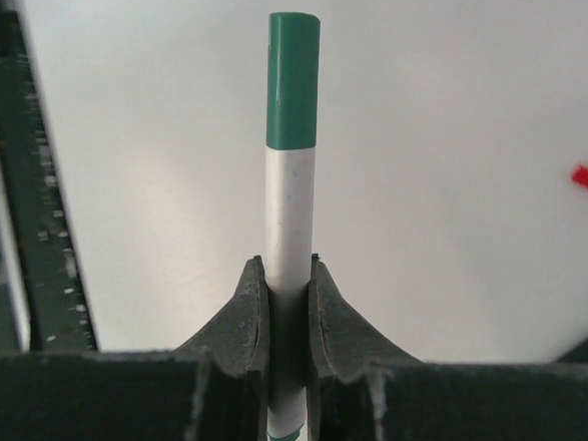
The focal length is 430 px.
> Distance of the spot at pixel (314,265) relative to the spot at pixel (441,73)? (Unit: centimetres) No need to be exact. Leave out the unit.
24
> Depth-wise, the spot at pixel (314,265) or the spot at pixel (96,147): which comes first?
spot at pixel (314,265)
> For this photo, is the spot at pixel (586,311) or the spot at pixel (210,51) closer to the camera?
spot at pixel (586,311)
> I'd like the distance from the camera to the spot at pixel (441,73). (Unit: centimetres) No need to be exact. Leave out the unit.
31
> Find the depth of the spot at pixel (344,144). (Unit: centimetres) No need to be exact. Leave out the unit.
32
> Distance of the spot at pixel (219,86) from the lens? (Unit: centimetres) No need to be exact. Leave out the unit.
35
> Please estimate how far the spot at pixel (586,311) lies from the spot at pixel (219,86). (Unit: centimetres) No need to be exact. Leave out the unit.
30
